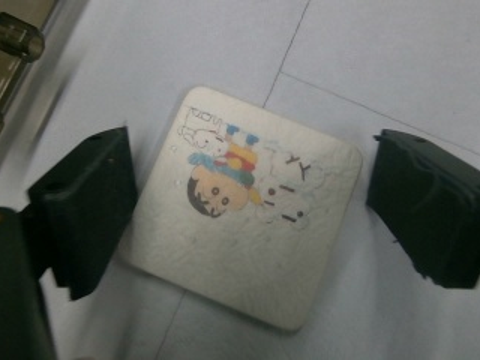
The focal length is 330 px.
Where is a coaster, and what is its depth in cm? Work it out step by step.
Location: (234, 228)
Opposite edges: (153, 170), (332, 243)
Size in pixels = sqrt((332 - 153)**2 + (243 - 170)**2) = 193 px
Actual size ~ 5.6 cm
Depth = focal length * actual size / size in pixels = 330 * 5.6 / 193 = 9.6 cm
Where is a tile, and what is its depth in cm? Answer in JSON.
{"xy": [428, 60], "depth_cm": 10.7}
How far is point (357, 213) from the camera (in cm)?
10.0
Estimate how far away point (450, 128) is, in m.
0.104
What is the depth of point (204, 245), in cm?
9.3
